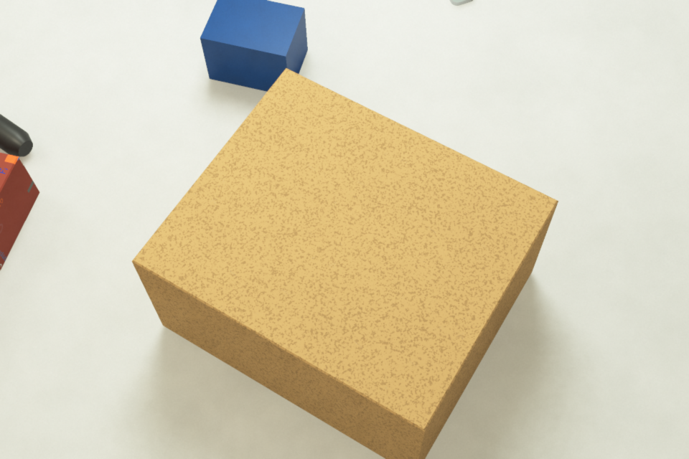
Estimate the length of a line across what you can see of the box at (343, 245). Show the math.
True size ≈ 16.7 cm
Endpoints: (263, 385), (410, 129)
Apparent size = √((410 - 263)² + (385 - 129)²) = 295 px
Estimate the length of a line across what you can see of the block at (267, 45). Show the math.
True size ≈ 7.4 cm
Endpoints: (202, 32), (306, 53)
Apparent size = √((306 - 202)² + (53 - 32)²) = 106 px
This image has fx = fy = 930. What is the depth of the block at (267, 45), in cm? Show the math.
Depth = focal length · true size / apparent size = 930 · 7.4 / 106 = 64.9 cm
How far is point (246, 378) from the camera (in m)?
0.54
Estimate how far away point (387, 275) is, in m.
0.47
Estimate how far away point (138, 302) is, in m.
0.57
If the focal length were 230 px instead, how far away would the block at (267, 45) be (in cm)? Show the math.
Depth = focal length · true size / apparent size = 230 · 7.4 / 106 = 16.1 cm
